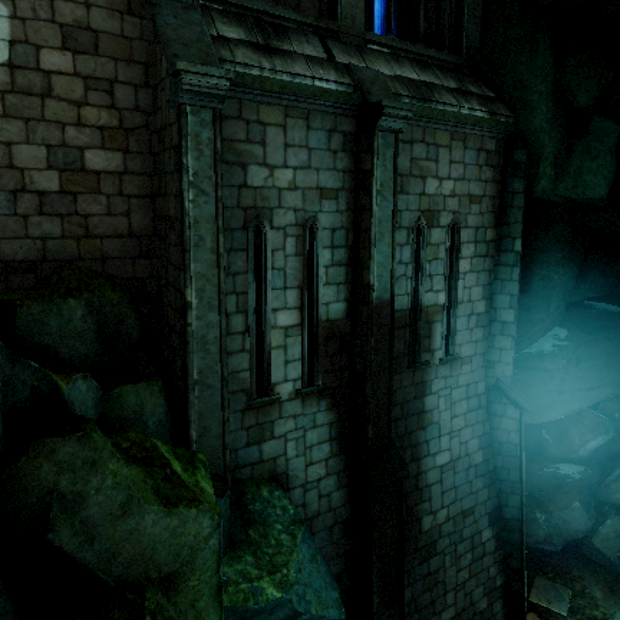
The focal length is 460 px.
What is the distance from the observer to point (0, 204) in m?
6.74

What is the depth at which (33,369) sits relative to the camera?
4.53 metres

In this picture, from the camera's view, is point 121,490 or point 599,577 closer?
point 121,490

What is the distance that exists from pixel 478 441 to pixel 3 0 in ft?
38.6

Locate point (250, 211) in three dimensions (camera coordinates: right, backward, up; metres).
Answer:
(-0.91, -7.30, 1.58)

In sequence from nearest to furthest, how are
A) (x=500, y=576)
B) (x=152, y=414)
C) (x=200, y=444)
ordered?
(x=152, y=414) → (x=200, y=444) → (x=500, y=576)

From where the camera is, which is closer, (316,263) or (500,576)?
(316,263)

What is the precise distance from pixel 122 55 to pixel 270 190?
2.90 meters

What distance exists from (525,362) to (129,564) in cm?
1230

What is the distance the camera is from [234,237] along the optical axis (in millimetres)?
7272

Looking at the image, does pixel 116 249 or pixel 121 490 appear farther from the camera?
pixel 116 249

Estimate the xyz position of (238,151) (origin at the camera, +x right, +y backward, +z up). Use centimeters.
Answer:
(-106, -702, 245)

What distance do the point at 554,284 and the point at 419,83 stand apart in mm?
5994

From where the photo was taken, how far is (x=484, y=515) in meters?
11.2

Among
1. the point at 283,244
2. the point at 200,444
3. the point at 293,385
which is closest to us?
the point at 200,444

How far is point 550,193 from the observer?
9448 millimetres

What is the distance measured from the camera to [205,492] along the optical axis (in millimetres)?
5510

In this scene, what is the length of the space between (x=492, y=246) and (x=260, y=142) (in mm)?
5878

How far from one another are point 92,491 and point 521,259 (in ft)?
33.1

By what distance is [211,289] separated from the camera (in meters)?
6.71

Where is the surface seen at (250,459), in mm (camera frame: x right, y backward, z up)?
(-959, -8205, -2510)

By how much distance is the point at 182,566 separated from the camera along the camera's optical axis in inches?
191

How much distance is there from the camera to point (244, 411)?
26.2 ft
